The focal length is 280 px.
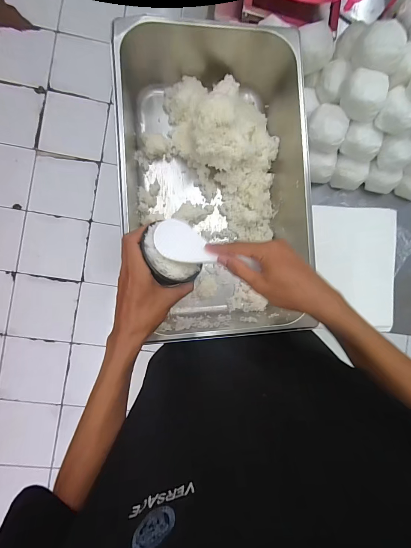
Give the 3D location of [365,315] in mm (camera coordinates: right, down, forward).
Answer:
(387, 100, 680)

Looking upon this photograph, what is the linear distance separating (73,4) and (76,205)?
0.972m

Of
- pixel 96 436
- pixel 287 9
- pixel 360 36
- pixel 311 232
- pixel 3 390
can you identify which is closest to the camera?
pixel 96 436

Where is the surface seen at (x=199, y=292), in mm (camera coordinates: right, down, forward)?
(-13, 39, 589)

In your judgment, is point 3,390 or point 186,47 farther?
point 3,390

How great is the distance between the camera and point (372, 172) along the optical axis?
61.1 centimetres

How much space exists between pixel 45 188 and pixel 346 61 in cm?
132.8

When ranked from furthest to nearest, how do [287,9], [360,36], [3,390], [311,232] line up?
1. [3,390]
2. [287,9]
3. [360,36]
4. [311,232]

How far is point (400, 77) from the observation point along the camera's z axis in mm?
528

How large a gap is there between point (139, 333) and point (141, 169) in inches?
14.59

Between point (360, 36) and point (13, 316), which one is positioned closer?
point (360, 36)

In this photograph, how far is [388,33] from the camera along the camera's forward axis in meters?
0.518

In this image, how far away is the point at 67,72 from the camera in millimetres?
1383

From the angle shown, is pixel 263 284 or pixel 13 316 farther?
pixel 13 316

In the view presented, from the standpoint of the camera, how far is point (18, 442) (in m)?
1.330

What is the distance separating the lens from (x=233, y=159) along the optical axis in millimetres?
542

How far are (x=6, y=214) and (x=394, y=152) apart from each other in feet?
4.959

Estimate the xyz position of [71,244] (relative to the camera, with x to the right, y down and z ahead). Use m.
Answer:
(-0.653, -0.143, 1.369)

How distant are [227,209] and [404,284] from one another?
0.455 meters

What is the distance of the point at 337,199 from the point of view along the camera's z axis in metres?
0.634

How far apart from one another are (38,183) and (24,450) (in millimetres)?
1271

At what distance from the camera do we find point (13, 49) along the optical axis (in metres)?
1.356

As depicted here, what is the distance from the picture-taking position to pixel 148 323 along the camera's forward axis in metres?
0.351
